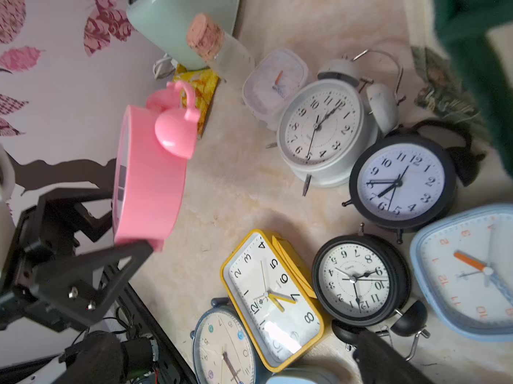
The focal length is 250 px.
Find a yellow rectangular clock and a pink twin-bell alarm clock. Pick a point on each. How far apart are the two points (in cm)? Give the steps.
Yellow rectangular clock: pixel (266, 275), depth ≈ 32.6 cm
Pink twin-bell alarm clock: pixel (159, 128), depth ≈ 17.1 cm
Offset across the image ≈ 16.2 cm
Depth offset = 32.6 - 17.1 = 15.5 cm
Distance = sqrt(offset across the image^2 + depth offset^2) = sqrt(16.2^2 + 15.5^2) = 22.4 cm
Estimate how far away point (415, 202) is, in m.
0.228
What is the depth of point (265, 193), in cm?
38.1
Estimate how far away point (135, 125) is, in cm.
17.1
